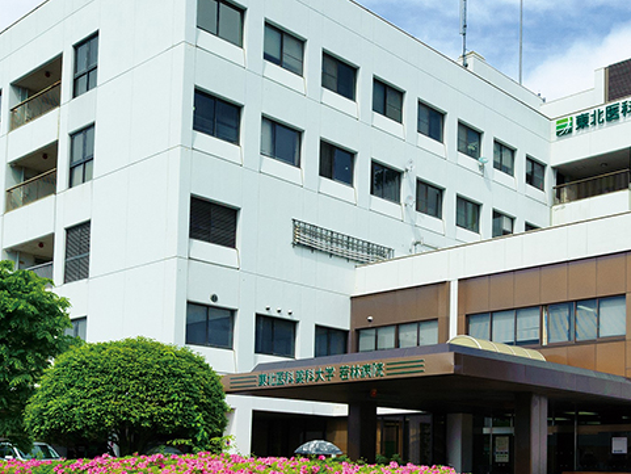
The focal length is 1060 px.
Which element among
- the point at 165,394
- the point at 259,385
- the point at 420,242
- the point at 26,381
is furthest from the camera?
the point at 420,242

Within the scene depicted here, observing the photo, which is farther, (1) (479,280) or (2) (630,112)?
(2) (630,112)

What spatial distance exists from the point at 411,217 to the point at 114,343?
2106 centimetres

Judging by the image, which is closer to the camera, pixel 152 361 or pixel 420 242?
pixel 152 361

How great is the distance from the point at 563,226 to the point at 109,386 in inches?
708

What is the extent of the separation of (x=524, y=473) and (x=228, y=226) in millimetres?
12230

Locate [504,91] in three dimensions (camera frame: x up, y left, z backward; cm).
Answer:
(667, -865, -4808)

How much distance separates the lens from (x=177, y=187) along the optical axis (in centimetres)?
3297

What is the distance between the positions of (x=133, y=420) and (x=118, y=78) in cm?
1812

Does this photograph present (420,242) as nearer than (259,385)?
No

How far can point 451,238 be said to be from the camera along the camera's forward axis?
42.9 m

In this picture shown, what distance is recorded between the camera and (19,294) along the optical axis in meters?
26.2

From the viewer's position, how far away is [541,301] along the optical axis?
34.2m

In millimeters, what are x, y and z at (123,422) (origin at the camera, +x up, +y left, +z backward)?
(-3520, 3635, -20939)

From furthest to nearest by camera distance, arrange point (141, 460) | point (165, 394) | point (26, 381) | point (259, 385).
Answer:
point (259, 385) → point (26, 381) → point (165, 394) → point (141, 460)

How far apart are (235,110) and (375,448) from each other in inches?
470

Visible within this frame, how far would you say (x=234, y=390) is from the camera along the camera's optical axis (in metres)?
32.1

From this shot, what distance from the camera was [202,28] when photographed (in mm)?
34281

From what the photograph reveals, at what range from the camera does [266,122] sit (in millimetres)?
36126

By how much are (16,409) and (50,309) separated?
2495mm

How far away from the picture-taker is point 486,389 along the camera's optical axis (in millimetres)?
28171

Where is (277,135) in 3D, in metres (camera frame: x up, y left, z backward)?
(3.45, 1.29, -36.43)

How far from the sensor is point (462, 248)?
1451 inches
